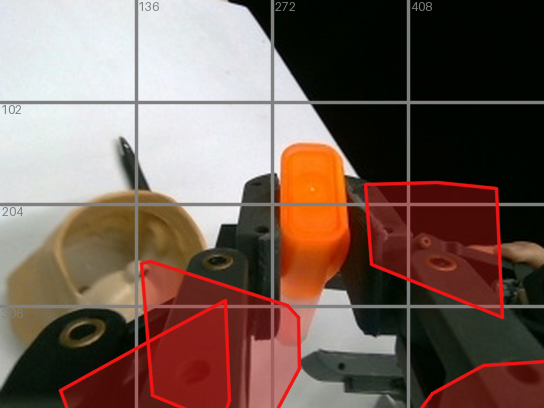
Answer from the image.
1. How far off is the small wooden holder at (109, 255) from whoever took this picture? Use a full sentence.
The small wooden holder at (109, 255) sits 23.4 cm from the camera.
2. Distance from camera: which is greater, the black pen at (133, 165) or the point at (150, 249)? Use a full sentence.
In terms of distance to the camera, between the black pen at (133, 165) and the point at (150, 249) the larger belongs to the black pen at (133, 165).
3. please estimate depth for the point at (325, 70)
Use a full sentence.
In camera coordinates, the point at (325, 70) has a depth of 96.4 cm.
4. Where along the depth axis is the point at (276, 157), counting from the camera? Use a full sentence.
From the lens, the point at (276, 157) is about 42.0 cm away.
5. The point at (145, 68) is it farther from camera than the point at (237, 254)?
Yes
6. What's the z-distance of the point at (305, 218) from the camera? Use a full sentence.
The z-distance from the camera to the point at (305, 218) is 9.4 cm.
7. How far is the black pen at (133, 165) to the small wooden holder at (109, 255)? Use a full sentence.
The actual distance between the black pen at (133, 165) and the small wooden holder at (109, 255) is close to 7.9 cm.
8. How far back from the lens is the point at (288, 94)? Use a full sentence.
The camera depth at the point at (288, 94) is 50.3 cm.
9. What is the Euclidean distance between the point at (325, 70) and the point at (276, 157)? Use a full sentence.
In the real scene, the point at (325, 70) and the point at (276, 157) are separated by 63.5 cm, point to point.
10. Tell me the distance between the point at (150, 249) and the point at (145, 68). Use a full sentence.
The real-world distance between the point at (150, 249) and the point at (145, 68) is approximately 20.3 cm.
